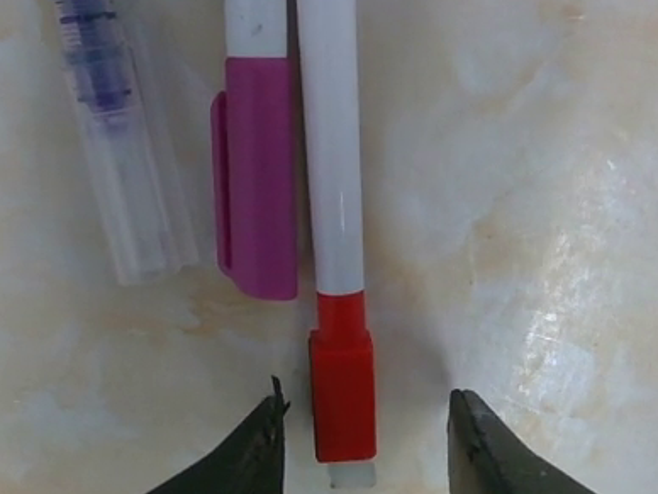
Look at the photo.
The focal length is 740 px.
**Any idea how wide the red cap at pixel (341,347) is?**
11 millimetres or so.

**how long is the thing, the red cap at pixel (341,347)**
33 millimetres.

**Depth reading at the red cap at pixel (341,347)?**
Close to 137 millimetres.

